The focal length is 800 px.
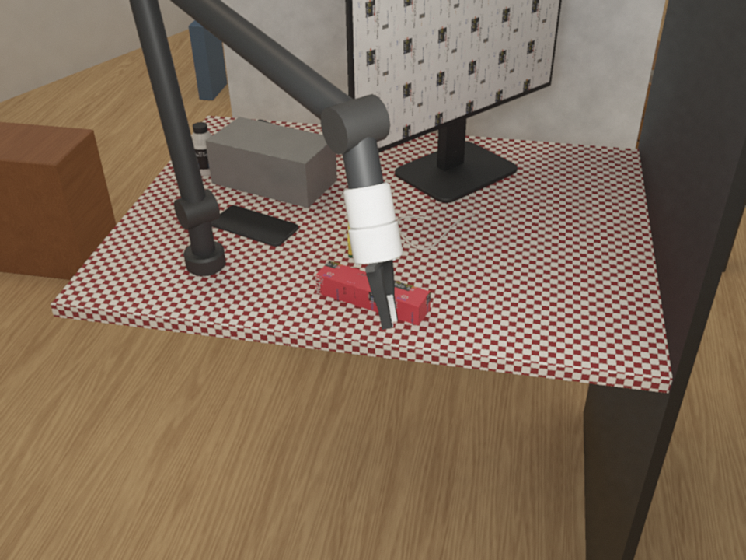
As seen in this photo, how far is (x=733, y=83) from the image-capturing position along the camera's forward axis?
100.6 centimetres

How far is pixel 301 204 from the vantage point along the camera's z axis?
5.129 ft

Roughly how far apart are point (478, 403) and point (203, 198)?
122.5 centimetres

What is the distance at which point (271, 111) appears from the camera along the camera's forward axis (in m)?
2.070

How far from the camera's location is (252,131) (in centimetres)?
161.2

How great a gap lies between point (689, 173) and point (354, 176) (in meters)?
0.589

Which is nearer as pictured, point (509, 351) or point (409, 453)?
point (509, 351)

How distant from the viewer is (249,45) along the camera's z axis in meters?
0.973

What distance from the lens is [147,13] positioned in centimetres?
117.9

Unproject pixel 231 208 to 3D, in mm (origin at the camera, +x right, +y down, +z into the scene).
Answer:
(-274, -139, 1550)

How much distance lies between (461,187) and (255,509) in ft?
3.211

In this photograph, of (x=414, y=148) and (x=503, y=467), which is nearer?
(x=414, y=148)

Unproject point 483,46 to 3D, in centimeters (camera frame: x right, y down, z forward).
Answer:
(21.3, -44.9, 153.7)

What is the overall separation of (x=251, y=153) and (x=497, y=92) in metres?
0.515

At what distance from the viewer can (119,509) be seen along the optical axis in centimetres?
200.4

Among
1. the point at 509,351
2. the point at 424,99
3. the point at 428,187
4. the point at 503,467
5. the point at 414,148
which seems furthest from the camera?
the point at 503,467

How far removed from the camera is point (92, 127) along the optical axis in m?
3.745

